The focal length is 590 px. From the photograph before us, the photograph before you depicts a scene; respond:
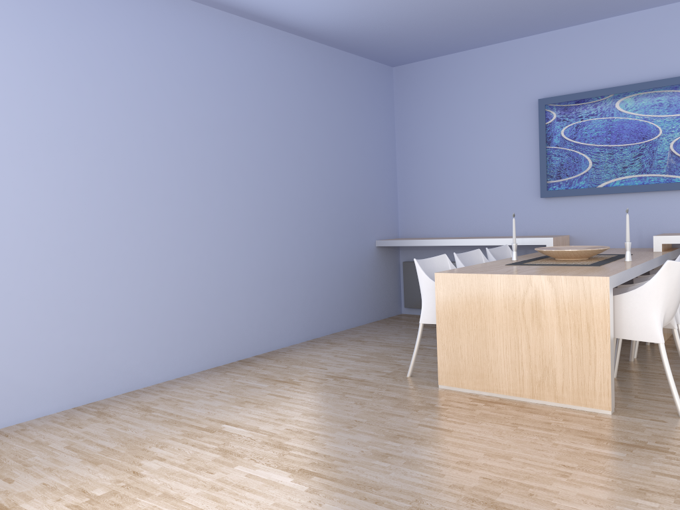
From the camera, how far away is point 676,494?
218cm

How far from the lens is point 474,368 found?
3499mm

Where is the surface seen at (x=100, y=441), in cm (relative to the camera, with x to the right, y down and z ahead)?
(-121, 94, 298)

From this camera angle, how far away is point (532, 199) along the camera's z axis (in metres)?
5.57

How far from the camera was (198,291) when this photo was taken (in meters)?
4.31

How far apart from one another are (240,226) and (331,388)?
158 cm

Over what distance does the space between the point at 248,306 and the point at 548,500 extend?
2.98 metres

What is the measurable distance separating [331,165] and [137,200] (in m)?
2.11

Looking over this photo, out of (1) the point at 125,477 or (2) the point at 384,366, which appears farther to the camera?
(2) the point at 384,366

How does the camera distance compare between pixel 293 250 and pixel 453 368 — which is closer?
pixel 453 368

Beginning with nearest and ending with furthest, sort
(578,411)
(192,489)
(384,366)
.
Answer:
(192,489), (578,411), (384,366)

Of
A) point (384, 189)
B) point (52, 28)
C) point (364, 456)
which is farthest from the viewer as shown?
point (384, 189)

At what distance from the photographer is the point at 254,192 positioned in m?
4.76

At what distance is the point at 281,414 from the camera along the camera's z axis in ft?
10.7

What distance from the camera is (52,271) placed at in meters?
3.47

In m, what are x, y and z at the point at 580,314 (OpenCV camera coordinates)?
(1.27, 0.31, 3.10)

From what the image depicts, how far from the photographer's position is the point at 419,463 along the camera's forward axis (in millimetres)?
2544

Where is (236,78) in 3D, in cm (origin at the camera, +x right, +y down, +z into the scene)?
(-81, -138, 461)

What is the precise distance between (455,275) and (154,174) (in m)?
2.12

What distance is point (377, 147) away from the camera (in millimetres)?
6158

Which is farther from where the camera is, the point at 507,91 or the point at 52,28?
the point at 507,91

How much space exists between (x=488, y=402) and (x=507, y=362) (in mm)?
250

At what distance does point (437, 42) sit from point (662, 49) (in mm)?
1894
